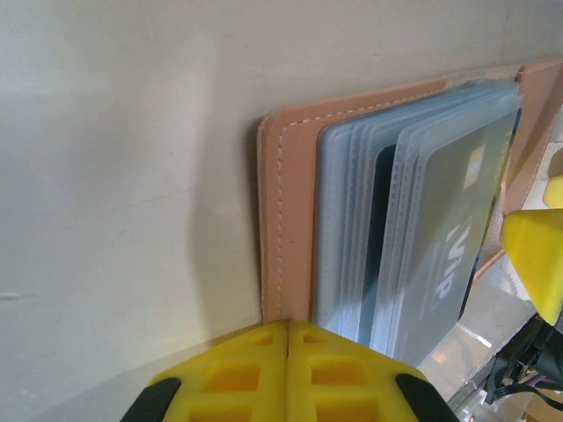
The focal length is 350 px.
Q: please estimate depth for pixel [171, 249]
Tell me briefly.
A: Maybe 6.5 cm.
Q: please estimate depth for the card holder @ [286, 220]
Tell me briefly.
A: Maybe 7.7 cm.
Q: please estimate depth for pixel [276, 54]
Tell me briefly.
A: Maybe 6.3 cm.
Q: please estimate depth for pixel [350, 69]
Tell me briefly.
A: Maybe 7.6 cm.
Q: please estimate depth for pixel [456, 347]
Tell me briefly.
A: Maybe 21.6 cm.
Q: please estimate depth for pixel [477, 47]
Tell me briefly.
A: Maybe 10.3 cm.
